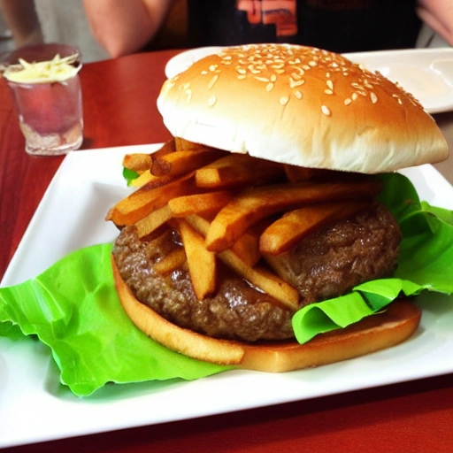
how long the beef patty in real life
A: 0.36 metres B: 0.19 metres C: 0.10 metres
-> C
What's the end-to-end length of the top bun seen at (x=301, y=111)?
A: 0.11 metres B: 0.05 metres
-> A
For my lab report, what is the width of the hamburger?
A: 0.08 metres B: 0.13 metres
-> B
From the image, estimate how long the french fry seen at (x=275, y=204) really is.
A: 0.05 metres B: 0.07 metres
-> B
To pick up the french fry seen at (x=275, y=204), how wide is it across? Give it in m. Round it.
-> 0.01 metres
